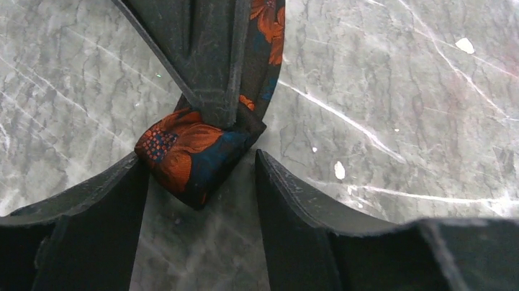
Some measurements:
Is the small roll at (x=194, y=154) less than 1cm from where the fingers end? no
